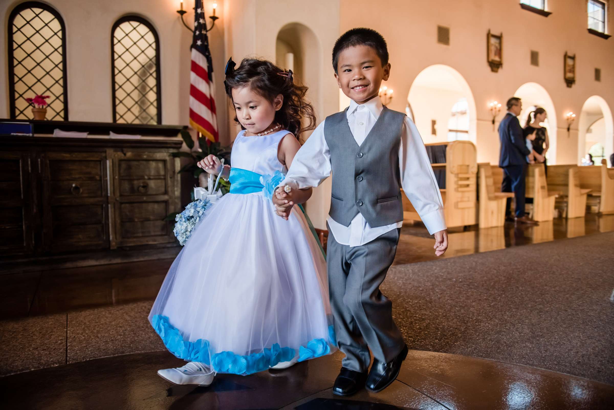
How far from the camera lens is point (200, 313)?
4.77 feet

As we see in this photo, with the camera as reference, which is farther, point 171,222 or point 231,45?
point 231,45

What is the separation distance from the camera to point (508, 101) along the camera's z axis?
5.89 meters

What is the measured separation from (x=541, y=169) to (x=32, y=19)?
6.88m

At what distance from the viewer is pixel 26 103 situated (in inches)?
177

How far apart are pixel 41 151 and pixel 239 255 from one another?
3.04 m

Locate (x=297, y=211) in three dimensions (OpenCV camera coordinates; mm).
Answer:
(-37, 26, 1688)

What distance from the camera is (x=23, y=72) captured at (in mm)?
4480

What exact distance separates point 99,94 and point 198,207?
3.65m

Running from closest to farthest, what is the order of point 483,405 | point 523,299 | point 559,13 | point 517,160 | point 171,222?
1. point 483,405
2. point 523,299
3. point 171,222
4. point 517,160
5. point 559,13

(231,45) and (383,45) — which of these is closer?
(383,45)

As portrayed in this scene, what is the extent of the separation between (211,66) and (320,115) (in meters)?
1.42

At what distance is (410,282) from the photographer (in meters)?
2.96

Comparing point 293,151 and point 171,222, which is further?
point 171,222

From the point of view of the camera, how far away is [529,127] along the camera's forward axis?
636 cm

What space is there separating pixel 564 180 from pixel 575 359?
6.34 m

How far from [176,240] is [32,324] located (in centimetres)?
196

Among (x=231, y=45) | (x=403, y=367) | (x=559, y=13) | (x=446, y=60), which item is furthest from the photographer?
(x=559, y=13)

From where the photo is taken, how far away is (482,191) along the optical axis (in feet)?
18.7

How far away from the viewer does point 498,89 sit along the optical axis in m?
8.83

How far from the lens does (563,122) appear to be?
1027 cm

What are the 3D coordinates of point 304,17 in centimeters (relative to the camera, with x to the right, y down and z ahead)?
(-3, -220, 487)

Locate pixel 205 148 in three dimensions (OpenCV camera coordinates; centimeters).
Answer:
(-109, -62, 448)
